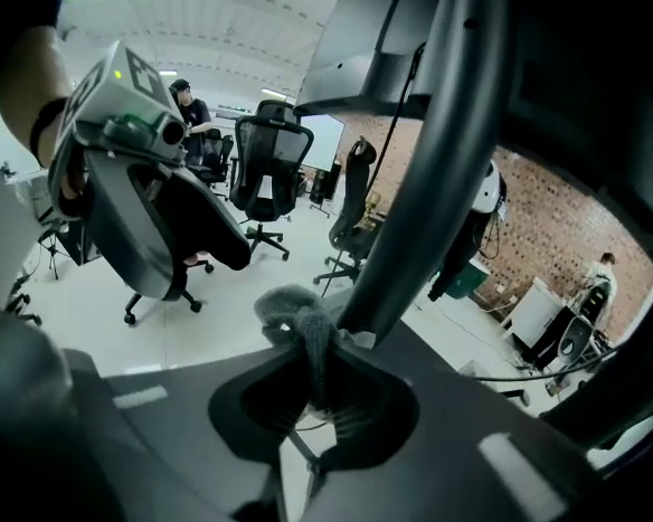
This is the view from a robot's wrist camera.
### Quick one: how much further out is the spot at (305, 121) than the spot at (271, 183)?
89 centimeters.

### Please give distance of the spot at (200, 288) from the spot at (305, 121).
248 centimeters.

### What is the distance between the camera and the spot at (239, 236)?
11 centimeters.

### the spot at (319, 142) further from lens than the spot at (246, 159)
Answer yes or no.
Yes.

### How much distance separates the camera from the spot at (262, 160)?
101 centimeters.

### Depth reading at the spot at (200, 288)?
95 centimeters.

